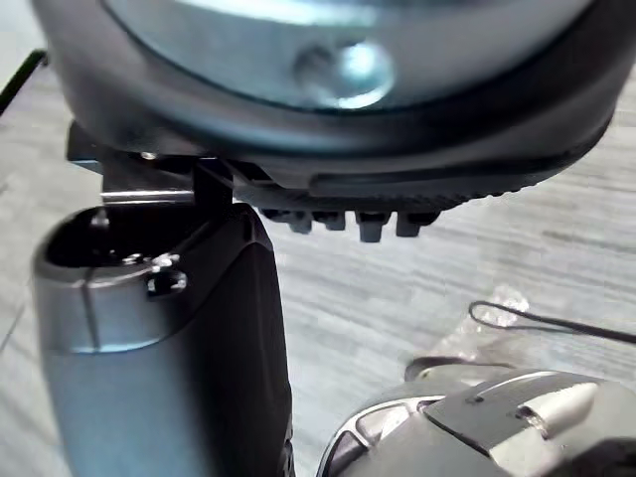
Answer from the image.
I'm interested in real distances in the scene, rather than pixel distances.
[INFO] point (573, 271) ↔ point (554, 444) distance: 60 cm
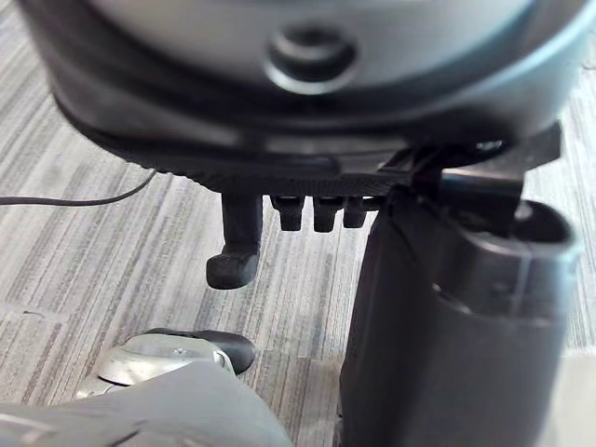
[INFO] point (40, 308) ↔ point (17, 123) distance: 42 cm
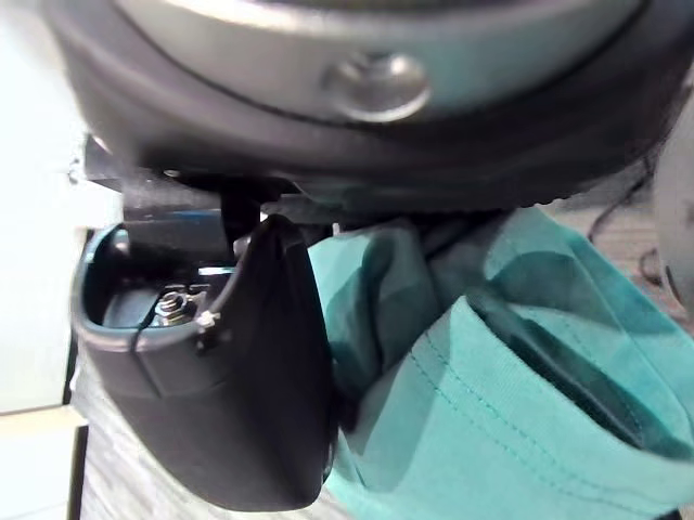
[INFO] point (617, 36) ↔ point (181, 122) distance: 6 cm
